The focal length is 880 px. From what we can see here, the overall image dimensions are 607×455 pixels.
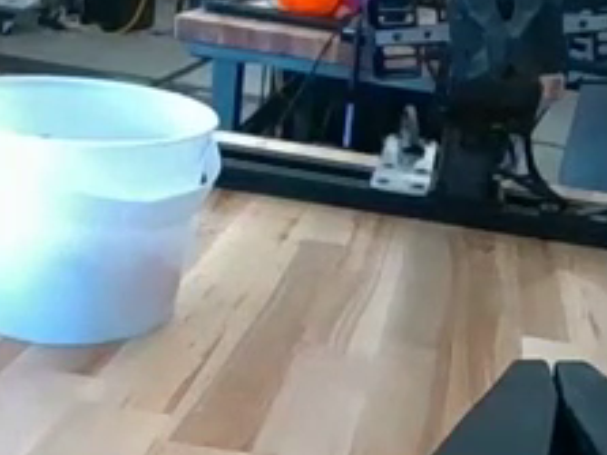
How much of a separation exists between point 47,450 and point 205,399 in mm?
79

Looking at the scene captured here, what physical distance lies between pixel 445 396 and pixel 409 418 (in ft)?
0.11

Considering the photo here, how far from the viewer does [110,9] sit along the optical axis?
480.2 cm

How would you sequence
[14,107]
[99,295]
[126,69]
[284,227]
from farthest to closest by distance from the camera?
[126,69] > [284,227] > [14,107] > [99,295]

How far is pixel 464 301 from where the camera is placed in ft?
1.96

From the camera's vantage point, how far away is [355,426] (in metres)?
0.44

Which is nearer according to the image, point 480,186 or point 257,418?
point 257,418

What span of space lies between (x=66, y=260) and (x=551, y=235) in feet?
1.38

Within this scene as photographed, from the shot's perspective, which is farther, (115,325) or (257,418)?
(115,325)

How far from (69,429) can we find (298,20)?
155.8cm

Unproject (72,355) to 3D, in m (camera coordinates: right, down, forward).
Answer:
(-0.117, 0.067, 0.489)

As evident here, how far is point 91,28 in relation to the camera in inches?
194.41

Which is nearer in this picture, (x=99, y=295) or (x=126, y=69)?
(x=99, y=295)

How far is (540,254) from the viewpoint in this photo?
70.0 centimetres

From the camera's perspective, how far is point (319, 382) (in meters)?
0.48

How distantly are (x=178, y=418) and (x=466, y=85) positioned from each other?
0.39m

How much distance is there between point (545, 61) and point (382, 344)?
8.12 inches

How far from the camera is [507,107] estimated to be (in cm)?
71.2

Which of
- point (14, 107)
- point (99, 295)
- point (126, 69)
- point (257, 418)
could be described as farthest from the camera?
point (126, 69)

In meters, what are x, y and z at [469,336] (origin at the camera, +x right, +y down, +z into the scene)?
(0.105, 0.068, 0.546)

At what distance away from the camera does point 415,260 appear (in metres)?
0.66

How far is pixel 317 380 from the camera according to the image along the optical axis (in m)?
0.48

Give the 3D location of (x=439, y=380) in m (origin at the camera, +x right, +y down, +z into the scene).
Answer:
(0.077, 0.086, 0.490)
